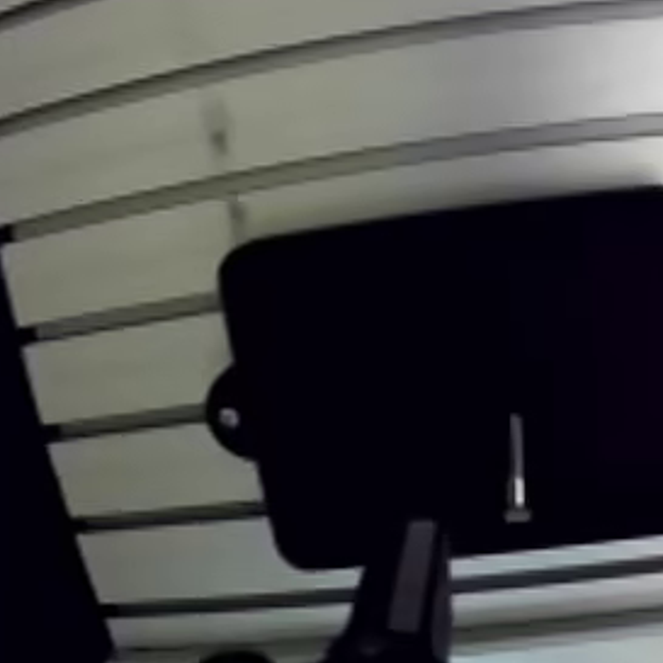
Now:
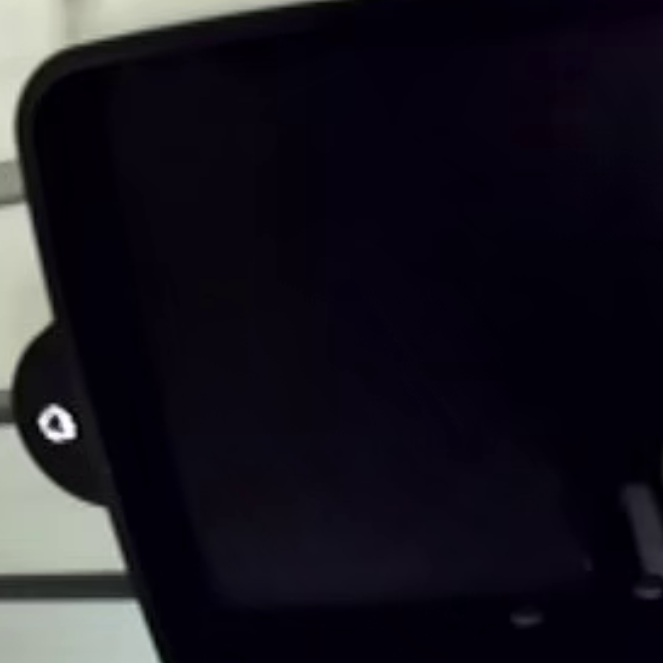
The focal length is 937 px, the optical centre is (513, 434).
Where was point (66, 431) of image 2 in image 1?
[234, 421]
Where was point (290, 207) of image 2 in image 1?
[339, 314]
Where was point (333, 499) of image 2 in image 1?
[362, 451]
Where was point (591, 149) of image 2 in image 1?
[465, 283]
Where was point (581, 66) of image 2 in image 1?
[457, 249]
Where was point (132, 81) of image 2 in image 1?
[270, 261]
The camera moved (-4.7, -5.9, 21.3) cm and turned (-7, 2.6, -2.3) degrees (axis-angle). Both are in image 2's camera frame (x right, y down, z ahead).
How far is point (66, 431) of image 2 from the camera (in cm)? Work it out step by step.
Match in image 1: (234, 421)
Lens distortion: too large to triangulate
Estimated depth ≈ 18.1 cm
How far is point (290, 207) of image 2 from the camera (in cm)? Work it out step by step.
Match in image 1: (339, 314)
Lens distortion: too large to triangulate
Estimated depth ≈ 15.9 cm
